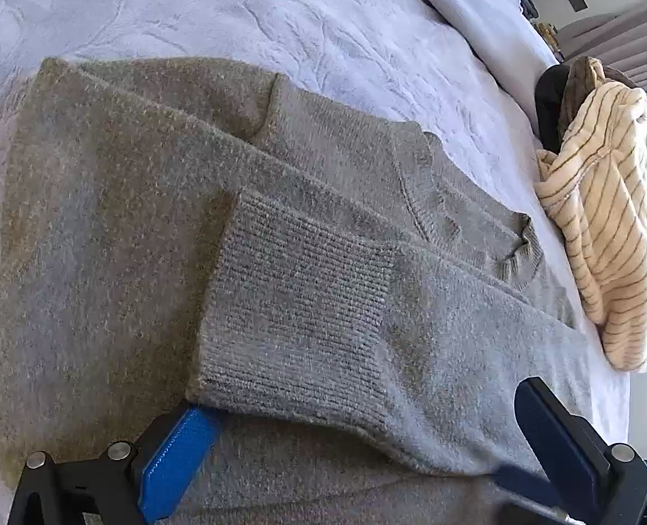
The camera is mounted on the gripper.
[request] What is the depth value of the cream striped garment at pixel (623, 232)? Answer in a sentence.
[reply] The estimated depth of the cream striped garment at pixel (623, 232) from the camera is 30.0 cm.
[request] Depth to the ribbed cuff at pixel (294, 304), please. Answer in a sentence.
[reply] The distance from the camera to the ribbed cuff at pixel (294, 304) is 12.3 cm.
[request] The grey-brown knit sweater at pixel (105, 254) or the point at (277, 246), farther from camera? Answer in a sentence.
[reply] Between the grey-brown knit sweater at pixel (105, 254) and the point at (277, 246), the object deeper in the scene is the point at (277, 246).
[request] Let me know how far beyond the point at (475, 265) the point at (618, 302) sits along the viewing direction. Answer in a sentence.
[reply] The range offset of the point at (618, 302) beyond the point at (475, 265) is 13.1 cm.
